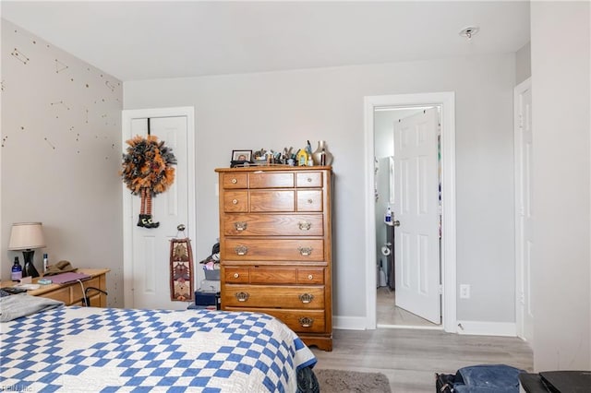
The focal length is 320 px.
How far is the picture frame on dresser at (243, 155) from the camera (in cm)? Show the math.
Edge pixels: (231, 155), (252, 155)
Actual size ≈ 19.5 cm
Size in the image = 252 − 231 = 21 px
Distance = focal length × actual size ÷ size in the image = 320 × 19.5 ÷ 21 = 297.1 cm
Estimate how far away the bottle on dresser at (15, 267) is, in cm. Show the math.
Edge pixels: (17, 256), (16, 281)
Actual size ≈ 16.0 cm
Size in the image = √((17 − 16)² + (281 − 256)²) = 25 px
Distance = focal length × actual size ÷ size in the image = 320 × 16.0 ÷ 25 = 204.8 cm
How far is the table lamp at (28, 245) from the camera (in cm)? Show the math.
Edge pixels: (26, 222), (26, 277)
Actual size ≈ 35.5 cm
Size in the image = 277 − 222 = 55 px
Distance = focal length × actual size ÷ size in the image = 320 × 35.5 ÷ 55 = 206.5 cm
